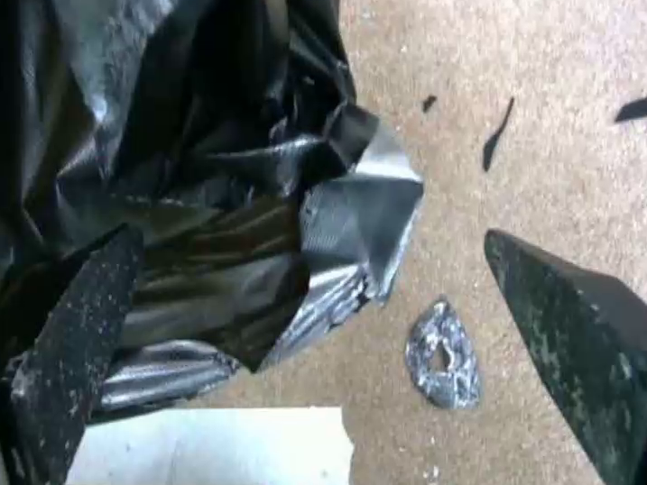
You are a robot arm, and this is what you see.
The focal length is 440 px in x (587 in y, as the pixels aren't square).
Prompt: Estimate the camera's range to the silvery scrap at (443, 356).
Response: ~37.3 centimeters

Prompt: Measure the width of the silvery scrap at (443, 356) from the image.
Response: ~5.5 centimeters

